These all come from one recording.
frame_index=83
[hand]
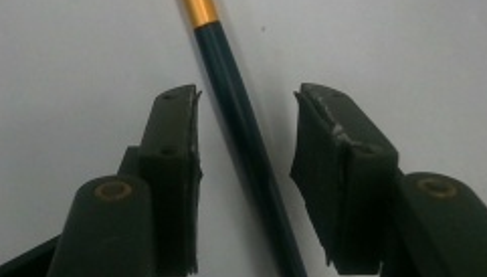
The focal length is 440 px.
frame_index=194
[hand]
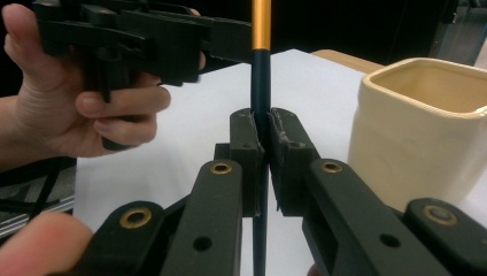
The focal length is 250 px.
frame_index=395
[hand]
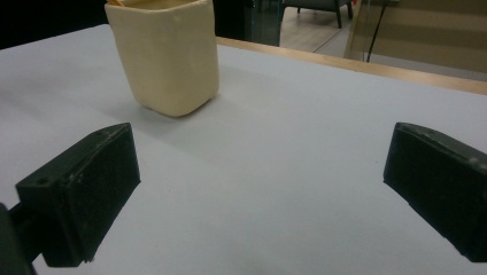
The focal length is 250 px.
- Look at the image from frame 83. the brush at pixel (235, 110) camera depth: 11.7 cm
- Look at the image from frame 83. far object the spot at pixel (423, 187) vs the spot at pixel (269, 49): The spot at pixel (269, 49)
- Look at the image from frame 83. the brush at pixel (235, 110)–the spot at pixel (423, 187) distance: 5.5 cm
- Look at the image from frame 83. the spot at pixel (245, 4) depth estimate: 12.0 cm
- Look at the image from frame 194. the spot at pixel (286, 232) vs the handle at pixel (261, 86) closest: The handle at pixel (261, 86)
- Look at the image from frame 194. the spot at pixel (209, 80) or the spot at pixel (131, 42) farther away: The spot at pixel (209, 80)
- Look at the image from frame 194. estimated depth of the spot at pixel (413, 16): 117.7 cm
